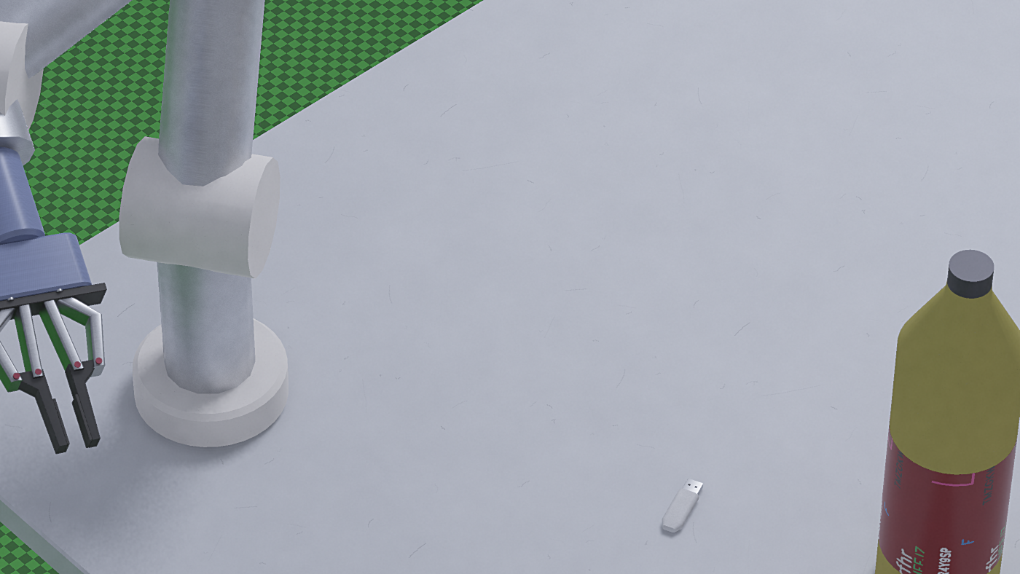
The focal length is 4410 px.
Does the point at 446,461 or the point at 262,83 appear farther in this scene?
the point at 262,83

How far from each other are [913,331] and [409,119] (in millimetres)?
641

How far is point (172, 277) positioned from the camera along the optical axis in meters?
3.129

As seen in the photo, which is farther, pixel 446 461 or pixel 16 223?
pixel 446 461

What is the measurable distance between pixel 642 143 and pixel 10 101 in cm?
65.7

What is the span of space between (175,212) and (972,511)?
0.590 metres

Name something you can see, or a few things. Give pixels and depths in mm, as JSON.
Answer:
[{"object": "USB stick", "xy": [682, 505], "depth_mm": 3166}]

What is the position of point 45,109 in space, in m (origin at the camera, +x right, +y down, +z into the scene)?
(-0.512, -0.196, 4.860)

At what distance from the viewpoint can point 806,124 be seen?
3.462m

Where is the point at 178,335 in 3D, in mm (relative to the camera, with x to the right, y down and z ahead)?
(-238, 35, 3169)

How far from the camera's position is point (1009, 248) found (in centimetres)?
336.5

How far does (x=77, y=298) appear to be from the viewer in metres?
2.929

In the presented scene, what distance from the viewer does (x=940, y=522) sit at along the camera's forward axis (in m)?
3.025

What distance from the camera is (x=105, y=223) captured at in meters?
4.732

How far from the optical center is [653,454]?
3.211m

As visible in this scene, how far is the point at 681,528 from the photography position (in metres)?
3.158

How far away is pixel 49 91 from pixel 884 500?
2008 mm
